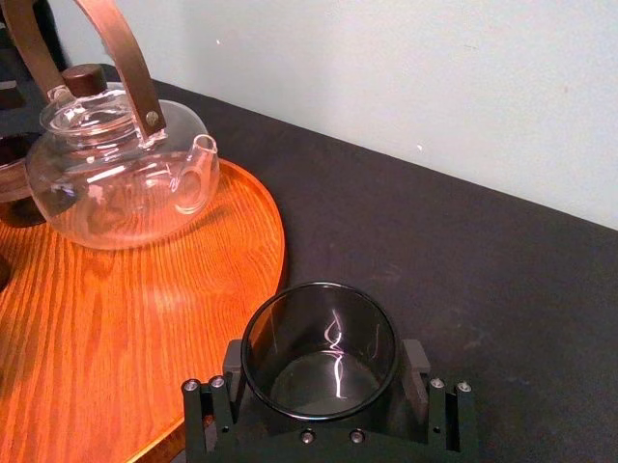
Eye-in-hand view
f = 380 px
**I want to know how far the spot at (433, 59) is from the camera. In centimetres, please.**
Roughly 32.4 centimetres.

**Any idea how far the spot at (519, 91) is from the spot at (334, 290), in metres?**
Around 0.230 metres.

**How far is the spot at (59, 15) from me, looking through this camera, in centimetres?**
About 79.4 centimetres.

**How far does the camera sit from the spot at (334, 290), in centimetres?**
It's about 19.1 centimetres away.

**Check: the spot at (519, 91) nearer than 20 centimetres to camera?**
No

